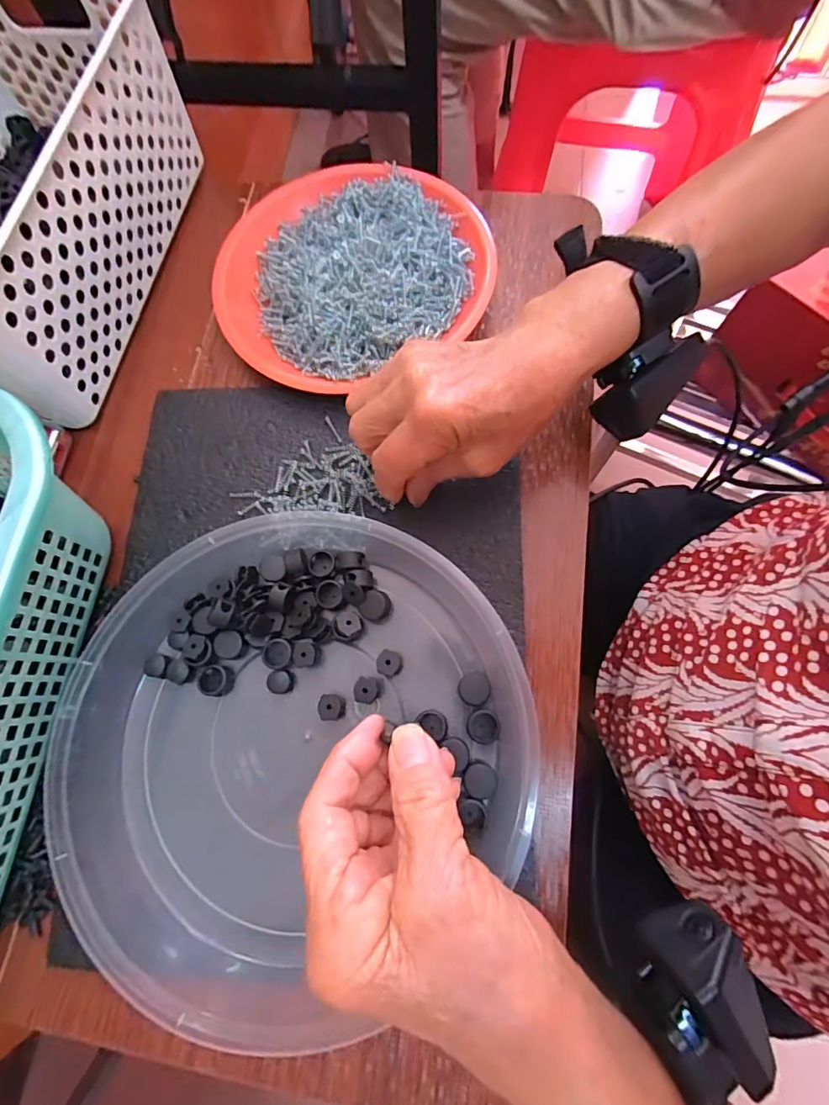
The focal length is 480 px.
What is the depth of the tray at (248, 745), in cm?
25.0
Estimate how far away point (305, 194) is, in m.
0.320
